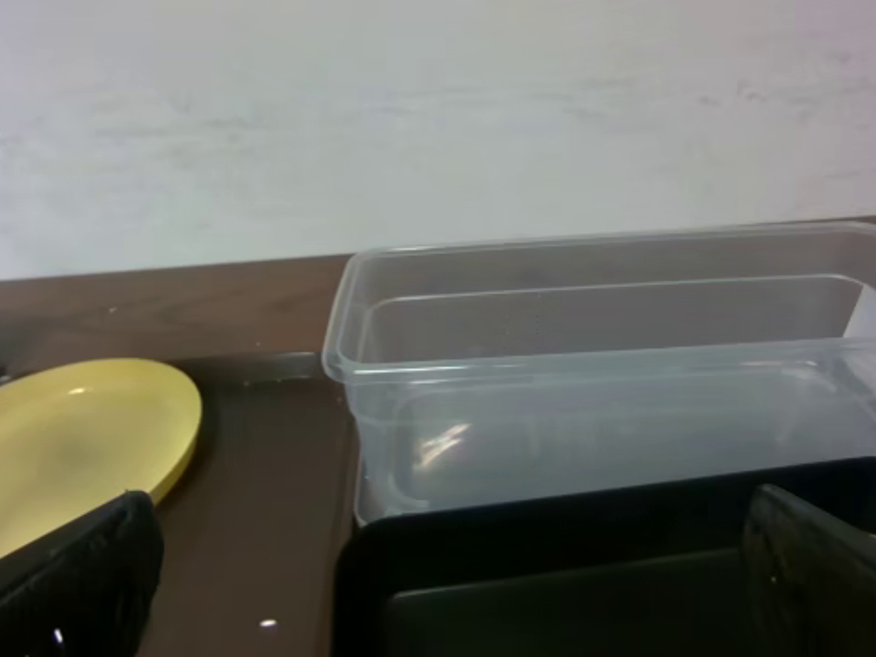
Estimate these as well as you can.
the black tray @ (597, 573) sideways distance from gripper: 7 cm to the right
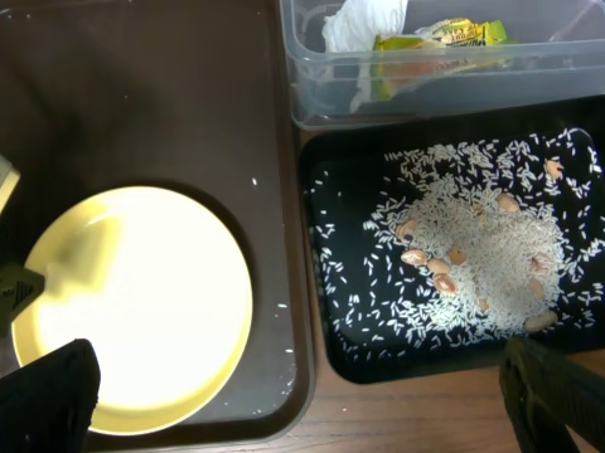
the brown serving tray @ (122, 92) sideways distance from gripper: 15 cm to the left
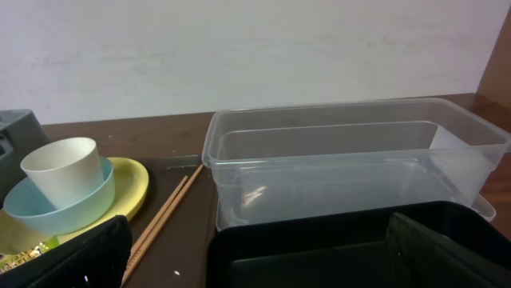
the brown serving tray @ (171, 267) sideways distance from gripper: 9 cm to the left
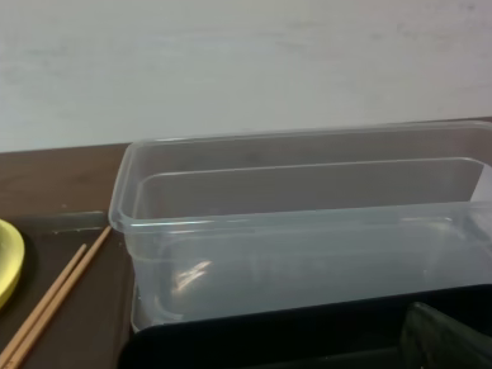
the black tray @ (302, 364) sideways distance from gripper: 7 cm to the right
